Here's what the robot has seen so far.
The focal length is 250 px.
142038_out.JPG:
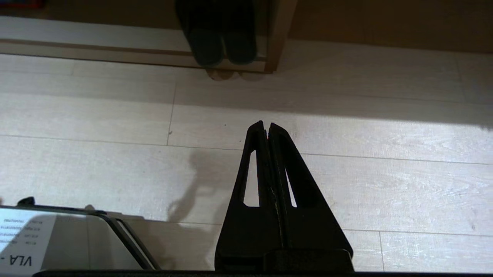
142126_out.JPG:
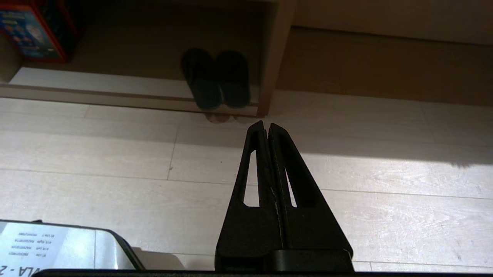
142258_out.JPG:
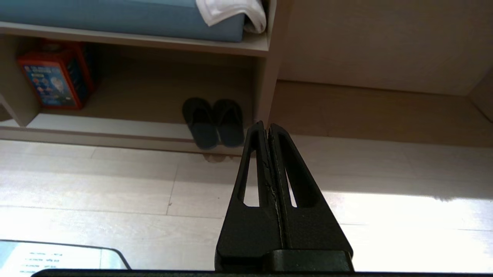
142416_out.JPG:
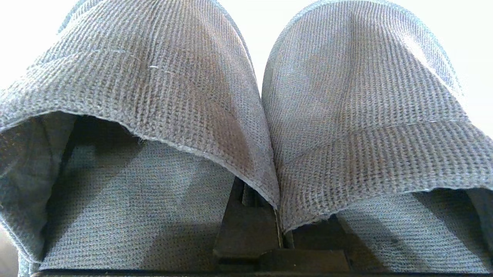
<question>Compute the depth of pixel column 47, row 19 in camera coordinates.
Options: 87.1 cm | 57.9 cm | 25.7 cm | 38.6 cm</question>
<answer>38.6 cm</answer>
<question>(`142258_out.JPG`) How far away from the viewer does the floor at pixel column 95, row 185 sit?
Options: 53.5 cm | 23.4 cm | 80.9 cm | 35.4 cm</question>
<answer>80.9 cm</answer>
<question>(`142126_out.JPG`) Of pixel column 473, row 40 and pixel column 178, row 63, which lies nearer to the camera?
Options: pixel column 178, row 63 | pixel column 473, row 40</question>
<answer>pixel column 178, row 63</answer>
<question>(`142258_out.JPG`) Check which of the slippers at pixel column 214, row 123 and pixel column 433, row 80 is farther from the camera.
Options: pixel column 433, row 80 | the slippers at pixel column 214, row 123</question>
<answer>pixel column 433, row 80</answer>
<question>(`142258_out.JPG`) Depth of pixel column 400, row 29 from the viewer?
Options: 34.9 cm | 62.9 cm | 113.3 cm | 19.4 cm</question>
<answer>113.3 cm</answer>
